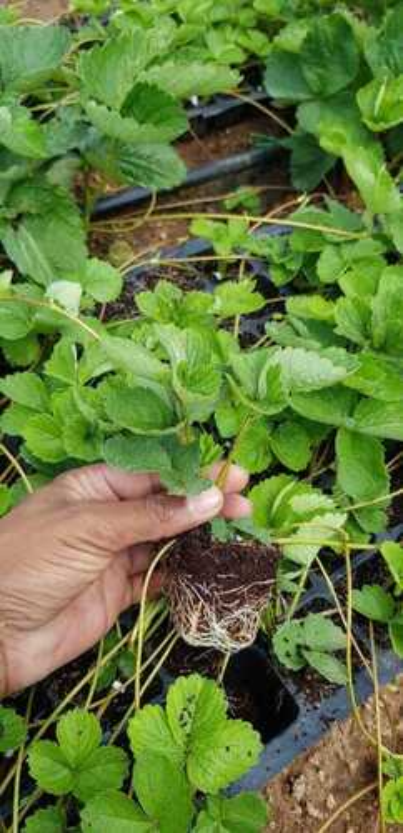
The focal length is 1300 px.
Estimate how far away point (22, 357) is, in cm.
70.9
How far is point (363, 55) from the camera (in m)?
0.855
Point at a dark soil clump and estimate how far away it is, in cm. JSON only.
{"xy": [218, 588], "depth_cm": 57.4}
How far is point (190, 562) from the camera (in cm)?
58.1
